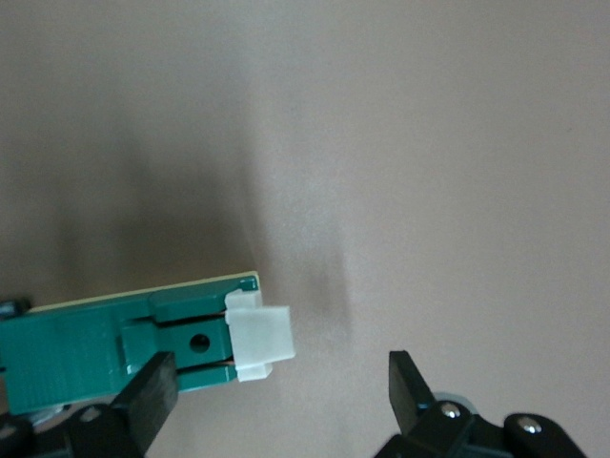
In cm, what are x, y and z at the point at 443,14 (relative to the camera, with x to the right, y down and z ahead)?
(8.5, -13.5, 22.8)

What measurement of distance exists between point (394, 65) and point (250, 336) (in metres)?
0.178

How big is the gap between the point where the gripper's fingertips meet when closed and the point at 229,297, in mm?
39

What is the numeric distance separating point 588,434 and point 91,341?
32.0 centimetres

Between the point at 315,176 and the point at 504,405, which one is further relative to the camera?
the point at 504,405

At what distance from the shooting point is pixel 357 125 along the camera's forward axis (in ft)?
0.724

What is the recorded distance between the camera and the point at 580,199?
0.248 metres

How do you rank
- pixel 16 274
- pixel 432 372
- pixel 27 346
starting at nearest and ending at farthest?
pixel 27 346
pixel 16 274
pixel 432 372

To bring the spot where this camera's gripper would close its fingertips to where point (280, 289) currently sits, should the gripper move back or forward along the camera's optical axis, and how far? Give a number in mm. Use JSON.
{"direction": "forward", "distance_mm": 51}

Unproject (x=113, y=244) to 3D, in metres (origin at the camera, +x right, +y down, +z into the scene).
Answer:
(-0.105, 0.008, 0.199)

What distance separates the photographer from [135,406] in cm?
11.5

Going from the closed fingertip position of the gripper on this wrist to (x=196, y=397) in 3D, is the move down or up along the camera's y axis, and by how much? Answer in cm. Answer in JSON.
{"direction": "down", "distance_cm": 3.5}

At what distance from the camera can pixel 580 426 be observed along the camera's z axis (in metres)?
0.253

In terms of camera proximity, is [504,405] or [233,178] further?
[504,405]

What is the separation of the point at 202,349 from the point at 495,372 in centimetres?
19.1

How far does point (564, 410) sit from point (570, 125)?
7.64 inches

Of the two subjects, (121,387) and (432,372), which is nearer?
(121,387)

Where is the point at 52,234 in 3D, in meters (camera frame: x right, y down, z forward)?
(-0.135, 0.002, 0.194)

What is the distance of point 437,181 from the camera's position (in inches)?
9.07

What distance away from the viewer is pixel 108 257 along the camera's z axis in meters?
0.198

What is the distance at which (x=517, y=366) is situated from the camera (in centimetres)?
24.3

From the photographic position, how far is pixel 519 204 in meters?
0.240

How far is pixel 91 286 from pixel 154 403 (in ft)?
0.325

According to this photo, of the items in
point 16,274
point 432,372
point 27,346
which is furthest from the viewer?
point 432,372

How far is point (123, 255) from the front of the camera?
200 millimetres

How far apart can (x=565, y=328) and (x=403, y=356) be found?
0.178 meters

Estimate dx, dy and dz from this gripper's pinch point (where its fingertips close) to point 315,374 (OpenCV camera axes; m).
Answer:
(0.016, 0.026, 0.057)
